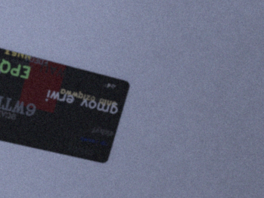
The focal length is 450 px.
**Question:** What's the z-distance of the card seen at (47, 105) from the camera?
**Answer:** Around 26.8 cm

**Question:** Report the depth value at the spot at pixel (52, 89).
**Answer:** Around 26.7 cm

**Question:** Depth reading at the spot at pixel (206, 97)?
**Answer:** Around 28.6 cm

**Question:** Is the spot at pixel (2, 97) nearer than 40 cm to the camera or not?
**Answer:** Yep

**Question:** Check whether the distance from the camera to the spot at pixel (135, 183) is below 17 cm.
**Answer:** Nope

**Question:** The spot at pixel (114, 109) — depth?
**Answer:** Around 27.6 cm

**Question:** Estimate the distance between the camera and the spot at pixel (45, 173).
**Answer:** Around 27.9 cm

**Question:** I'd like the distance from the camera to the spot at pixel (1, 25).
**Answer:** Around 25.4 cm

